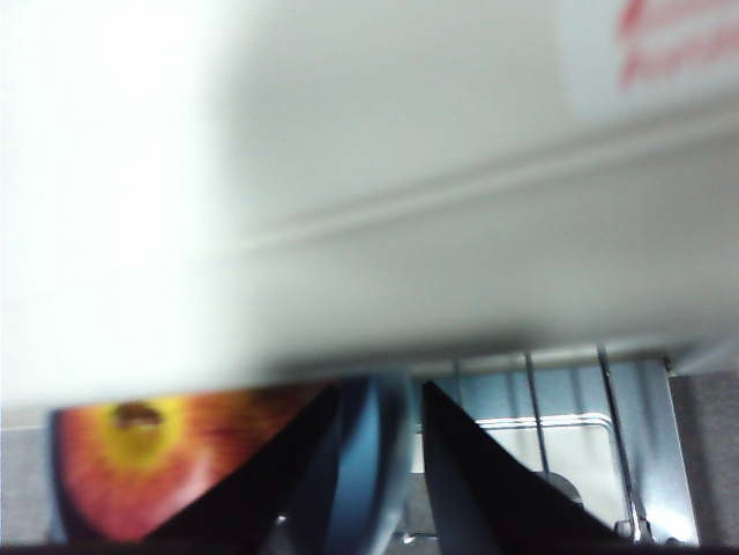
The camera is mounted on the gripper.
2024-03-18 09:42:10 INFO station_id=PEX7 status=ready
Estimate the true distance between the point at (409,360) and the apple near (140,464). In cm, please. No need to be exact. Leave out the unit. 7
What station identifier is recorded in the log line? PEX7
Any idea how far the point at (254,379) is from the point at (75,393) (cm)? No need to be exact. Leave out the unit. 5
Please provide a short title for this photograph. Close View from a Gripper Camera
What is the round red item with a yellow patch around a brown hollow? An apple
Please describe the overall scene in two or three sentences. A large, blurred white surface with some red print in its corner fills the upper part of the view. Below it, a red and yellow apple sits at the left behind dark gripper fingers, and a metallic rack with thin bars is visible to the right. The bright left side of the image is overexposed.
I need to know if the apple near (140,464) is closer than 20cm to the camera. yes
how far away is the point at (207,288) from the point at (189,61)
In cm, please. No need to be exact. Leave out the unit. 5
